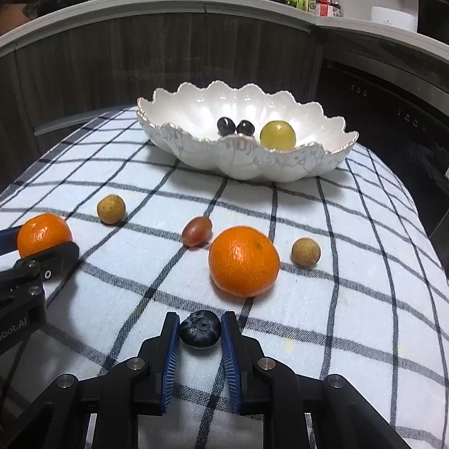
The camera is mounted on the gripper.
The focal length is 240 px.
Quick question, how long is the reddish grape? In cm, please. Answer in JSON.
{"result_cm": 2.7}
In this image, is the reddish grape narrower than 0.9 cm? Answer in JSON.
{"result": false}
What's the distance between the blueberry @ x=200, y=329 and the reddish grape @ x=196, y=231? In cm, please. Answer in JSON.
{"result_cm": 8.3}
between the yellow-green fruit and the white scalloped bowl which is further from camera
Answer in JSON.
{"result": "yellow-green fruit"}
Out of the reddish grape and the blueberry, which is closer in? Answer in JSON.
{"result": "blueberry"}
